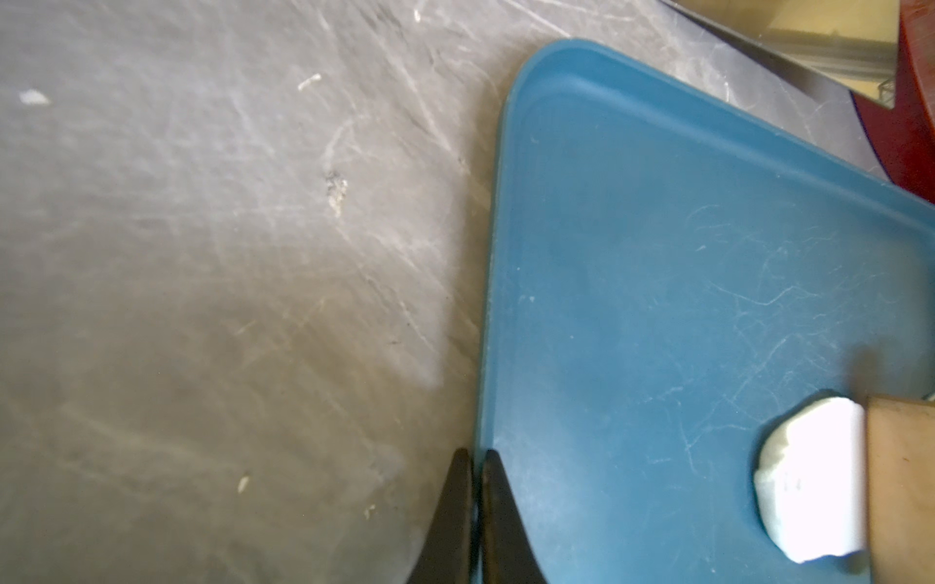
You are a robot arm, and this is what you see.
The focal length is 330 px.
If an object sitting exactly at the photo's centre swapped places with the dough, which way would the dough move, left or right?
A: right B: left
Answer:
B
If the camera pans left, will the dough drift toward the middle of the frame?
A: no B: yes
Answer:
A
